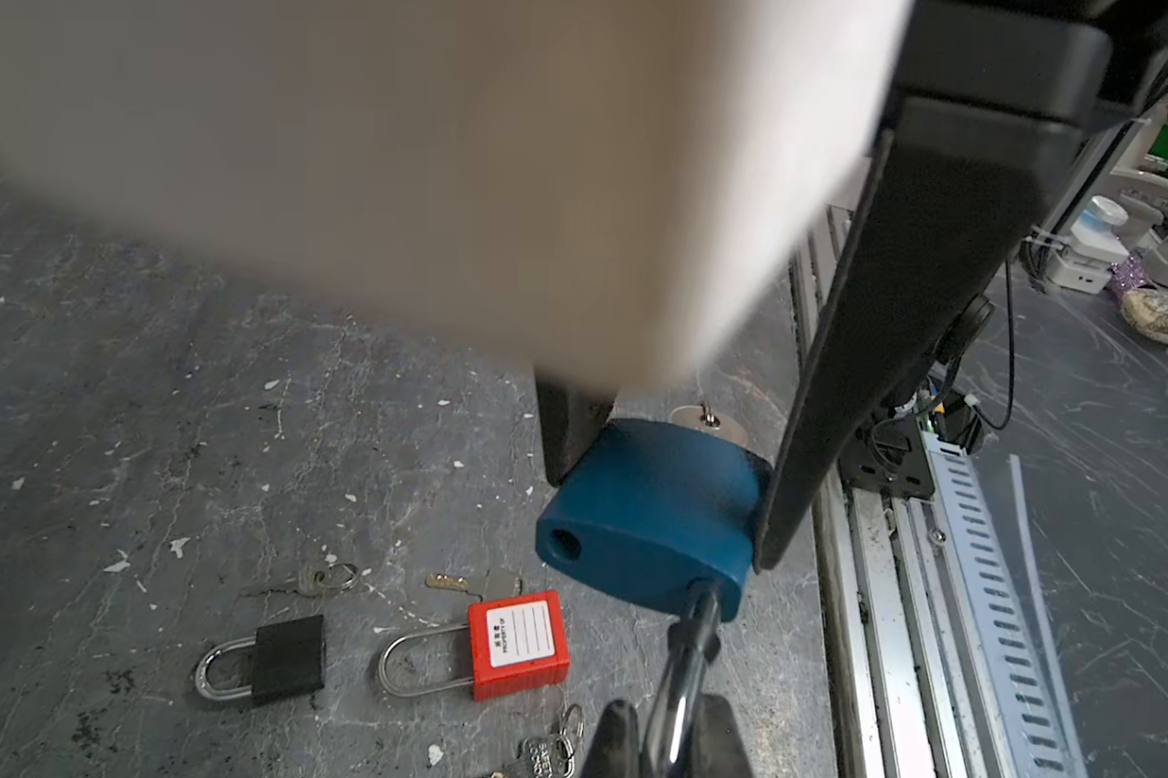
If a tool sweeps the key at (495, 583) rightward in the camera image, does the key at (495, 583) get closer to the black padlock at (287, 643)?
No.
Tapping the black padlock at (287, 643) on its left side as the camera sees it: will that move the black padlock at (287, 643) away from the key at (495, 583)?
No.
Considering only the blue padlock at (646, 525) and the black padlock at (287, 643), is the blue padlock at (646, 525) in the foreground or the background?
The foreground.
